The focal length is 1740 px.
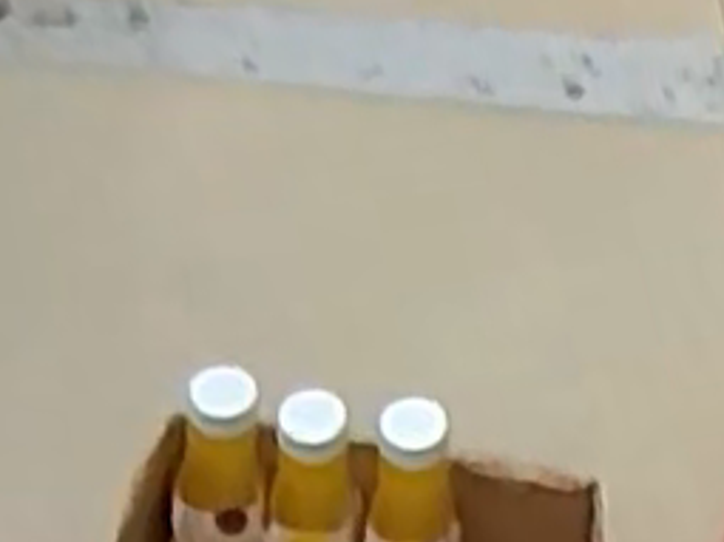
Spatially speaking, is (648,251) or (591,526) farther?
(648,251)

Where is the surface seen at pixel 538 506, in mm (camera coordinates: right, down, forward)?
(107, 144, 1060)

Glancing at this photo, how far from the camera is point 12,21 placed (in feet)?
5.023

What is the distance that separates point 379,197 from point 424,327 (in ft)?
0.373

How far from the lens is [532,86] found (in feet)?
5.056

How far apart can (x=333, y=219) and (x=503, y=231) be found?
13.2cm

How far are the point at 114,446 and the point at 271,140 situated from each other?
27.3 cm

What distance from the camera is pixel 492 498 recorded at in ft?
3.495

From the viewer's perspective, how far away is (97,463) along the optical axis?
4.350 feet

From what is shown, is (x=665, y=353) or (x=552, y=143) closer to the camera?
(x=665, y=353)

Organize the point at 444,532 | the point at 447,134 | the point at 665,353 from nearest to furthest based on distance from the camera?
the point at 444,532, the point at 665,353, the point at 447,134

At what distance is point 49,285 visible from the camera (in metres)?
1.368

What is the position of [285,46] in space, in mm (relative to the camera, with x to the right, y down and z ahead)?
(-68, -199, 1549)

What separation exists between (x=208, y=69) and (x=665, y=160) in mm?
412

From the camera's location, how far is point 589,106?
1.513m

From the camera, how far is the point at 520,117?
145.8 centimetres

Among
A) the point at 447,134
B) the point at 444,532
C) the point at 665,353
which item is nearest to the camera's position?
the point at 444,532

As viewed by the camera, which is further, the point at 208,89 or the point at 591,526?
the point at 208,89

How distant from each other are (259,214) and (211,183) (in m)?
0.048

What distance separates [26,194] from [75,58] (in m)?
0.200

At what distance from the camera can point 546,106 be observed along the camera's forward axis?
1520mm

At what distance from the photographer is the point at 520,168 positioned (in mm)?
1396

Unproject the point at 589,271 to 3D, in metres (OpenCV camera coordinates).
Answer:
(0.173, 0.000, 1.326)
